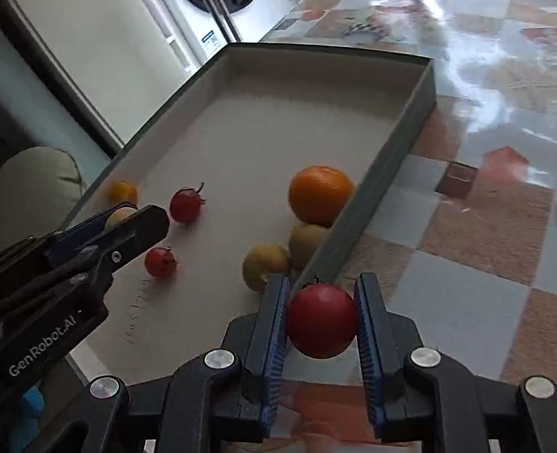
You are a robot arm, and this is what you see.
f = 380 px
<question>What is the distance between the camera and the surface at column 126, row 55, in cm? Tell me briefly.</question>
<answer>Approximately 78.2 cm.</answer>
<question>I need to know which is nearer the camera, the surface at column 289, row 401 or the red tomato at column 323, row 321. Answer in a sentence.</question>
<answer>The nearer one is the red tomato at column 323, row 321.</answer>
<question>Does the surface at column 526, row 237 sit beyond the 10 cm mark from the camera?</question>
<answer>yes</answer>
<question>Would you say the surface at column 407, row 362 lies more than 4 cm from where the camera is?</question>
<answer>yes</answer>
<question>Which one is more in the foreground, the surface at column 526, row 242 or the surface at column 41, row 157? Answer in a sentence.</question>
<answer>The surface at column 526, row 242 is the nearer one.</answer>
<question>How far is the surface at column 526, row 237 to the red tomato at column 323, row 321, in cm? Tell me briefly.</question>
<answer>13.9 cm</answer>
